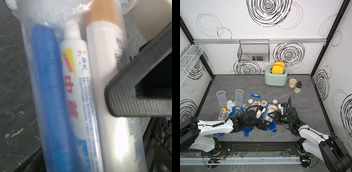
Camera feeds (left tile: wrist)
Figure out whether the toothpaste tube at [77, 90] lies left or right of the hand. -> Left, no doubt.
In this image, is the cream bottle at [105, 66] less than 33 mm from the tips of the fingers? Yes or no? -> no
